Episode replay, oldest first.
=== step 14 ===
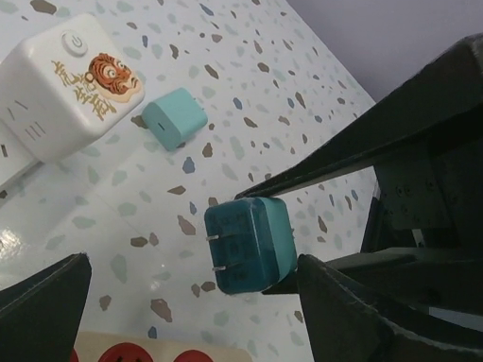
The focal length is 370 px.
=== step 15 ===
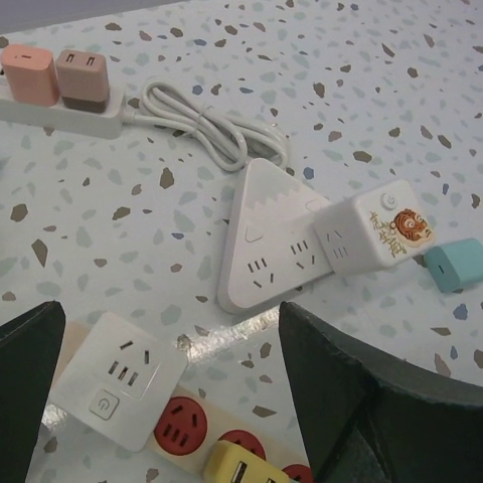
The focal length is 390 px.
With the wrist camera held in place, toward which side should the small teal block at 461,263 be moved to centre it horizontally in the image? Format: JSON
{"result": "left"}
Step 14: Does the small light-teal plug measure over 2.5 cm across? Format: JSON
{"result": true}
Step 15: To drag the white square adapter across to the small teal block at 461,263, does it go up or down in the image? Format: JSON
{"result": "up"}
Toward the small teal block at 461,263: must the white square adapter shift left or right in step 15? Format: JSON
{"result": "right"}
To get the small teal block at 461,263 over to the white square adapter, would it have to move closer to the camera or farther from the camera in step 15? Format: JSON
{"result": "closer"}
